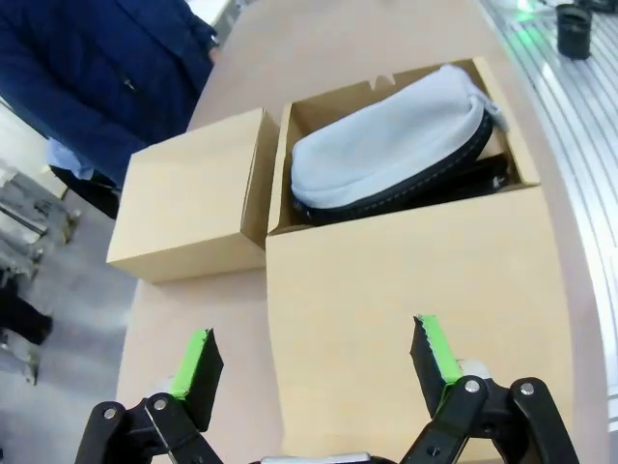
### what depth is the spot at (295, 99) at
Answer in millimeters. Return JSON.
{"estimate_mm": 542}

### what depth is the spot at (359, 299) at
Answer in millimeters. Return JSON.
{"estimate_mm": 269}

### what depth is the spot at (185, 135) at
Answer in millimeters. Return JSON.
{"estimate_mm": 453}

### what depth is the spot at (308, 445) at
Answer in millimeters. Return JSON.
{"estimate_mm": 255}

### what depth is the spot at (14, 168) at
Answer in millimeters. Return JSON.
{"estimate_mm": 1935}

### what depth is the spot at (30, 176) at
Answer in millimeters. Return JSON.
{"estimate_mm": 2171}

